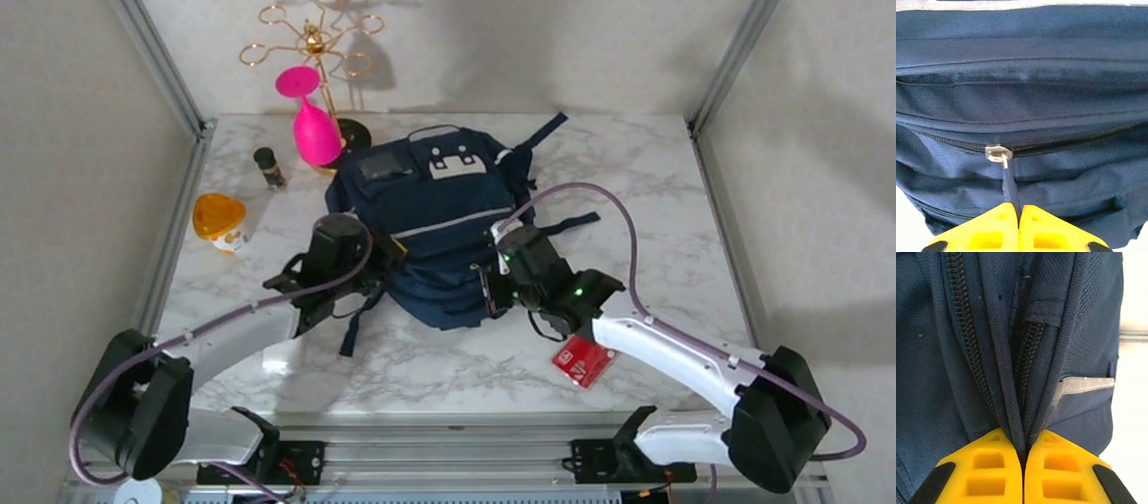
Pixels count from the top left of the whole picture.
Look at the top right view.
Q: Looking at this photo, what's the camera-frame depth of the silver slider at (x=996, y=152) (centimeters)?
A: 12.4 cm
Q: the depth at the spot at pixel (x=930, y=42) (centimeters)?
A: 13.3 cm
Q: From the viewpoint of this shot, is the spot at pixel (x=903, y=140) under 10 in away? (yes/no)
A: yes
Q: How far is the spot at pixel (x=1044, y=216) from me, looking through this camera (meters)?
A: 0.079 m
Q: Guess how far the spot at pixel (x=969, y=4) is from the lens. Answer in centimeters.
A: 13.3 cm
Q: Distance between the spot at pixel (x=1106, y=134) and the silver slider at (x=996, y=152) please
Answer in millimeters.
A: 66 mm
